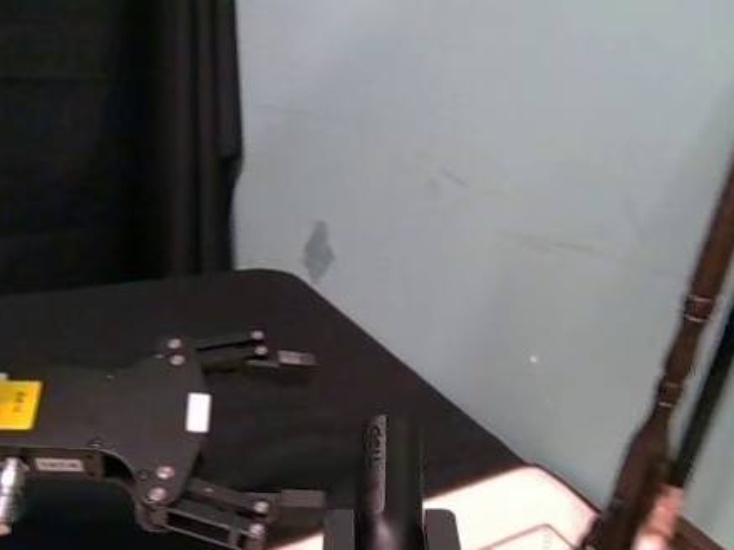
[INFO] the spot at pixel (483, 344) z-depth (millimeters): 532
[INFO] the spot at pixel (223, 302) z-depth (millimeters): 708
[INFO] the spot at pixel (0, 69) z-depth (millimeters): 786
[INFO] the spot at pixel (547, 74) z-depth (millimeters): 453
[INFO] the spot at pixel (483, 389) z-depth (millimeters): 537
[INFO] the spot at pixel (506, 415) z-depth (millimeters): 517
